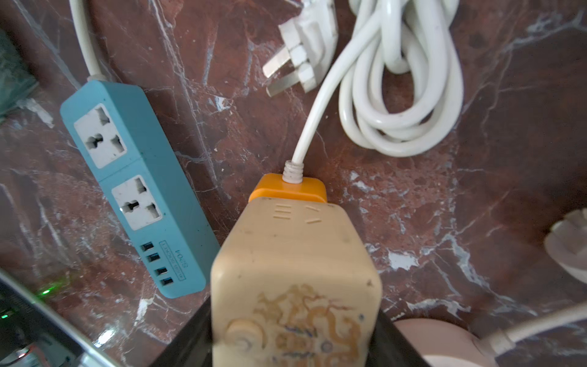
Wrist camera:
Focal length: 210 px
Would you say the blue power strip at pixel x=136, y=164 sits under 10 centimetres away from the camera? Format: JSON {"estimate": false}
Give me the depth of the spot at pixel x=381, y=353. Answer in cm. Format: JSON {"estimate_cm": 6.9}
What's the camera depth reading for the spot at pixel x=87, y=152? Answer in cm. Format: JSON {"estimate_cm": 15.2}
What's the distance to the spot at pixel x=483, y=194 from the camera position? Answer in cm. Format: JSON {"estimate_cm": 13.2}
Okay, the spot at pixel x=366, y=40 versus the spot at pixel x=199, y=208: which one's closer to the camera? Format: JSON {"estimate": "spot at pixel x=366, y=40"}
Tell me how far it is between the spot at pixel x=381, y=353 and the blue power strip at pixel x=136, y=164. Answer in cm. Format: JSON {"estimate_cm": 17.1}
